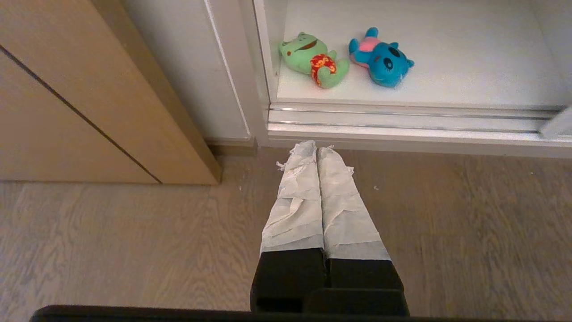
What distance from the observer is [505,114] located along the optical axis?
752mm

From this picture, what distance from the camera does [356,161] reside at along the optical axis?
786 millimetres

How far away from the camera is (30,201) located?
0.798 metres

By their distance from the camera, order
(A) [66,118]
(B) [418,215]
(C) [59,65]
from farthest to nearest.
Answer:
(B) [418,215], (A) [66,118], (C) [59,65]

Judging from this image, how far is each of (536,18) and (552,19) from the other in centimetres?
5.9

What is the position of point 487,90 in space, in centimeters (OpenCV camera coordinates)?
(54.8, -19.8, 77.6)

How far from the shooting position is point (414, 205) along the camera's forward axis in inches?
28.77

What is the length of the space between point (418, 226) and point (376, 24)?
616 mm

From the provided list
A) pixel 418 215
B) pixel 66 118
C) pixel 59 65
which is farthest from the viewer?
pixel 418 215

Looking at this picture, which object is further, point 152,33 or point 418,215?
point 418,215

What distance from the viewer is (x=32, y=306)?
680mm

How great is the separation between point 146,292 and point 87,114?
0.429 meters

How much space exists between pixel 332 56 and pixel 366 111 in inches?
6.85

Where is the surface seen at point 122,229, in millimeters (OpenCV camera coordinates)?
(-417, 168, 747)

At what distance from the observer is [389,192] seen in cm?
74.8

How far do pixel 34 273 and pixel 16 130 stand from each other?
38.8 centimetres

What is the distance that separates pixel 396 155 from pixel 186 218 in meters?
0.583

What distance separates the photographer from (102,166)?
0.685 metres

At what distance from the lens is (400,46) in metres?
0.853

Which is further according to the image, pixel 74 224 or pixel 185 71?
pixel 74 224

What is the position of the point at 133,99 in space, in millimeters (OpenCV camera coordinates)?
(-231, -100, 446)

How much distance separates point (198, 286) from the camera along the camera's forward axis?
0.678 m

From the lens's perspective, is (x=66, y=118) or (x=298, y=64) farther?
(x=298, y=64)
